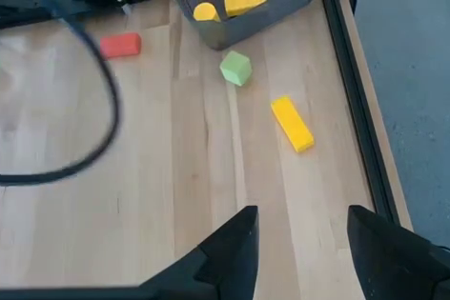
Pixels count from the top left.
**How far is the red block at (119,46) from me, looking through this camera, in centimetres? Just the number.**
47.1

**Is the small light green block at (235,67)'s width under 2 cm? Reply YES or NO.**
NO

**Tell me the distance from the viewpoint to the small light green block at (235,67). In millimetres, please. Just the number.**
415

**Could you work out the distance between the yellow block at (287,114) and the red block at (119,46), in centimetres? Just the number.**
28.8

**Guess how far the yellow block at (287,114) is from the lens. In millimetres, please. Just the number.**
402

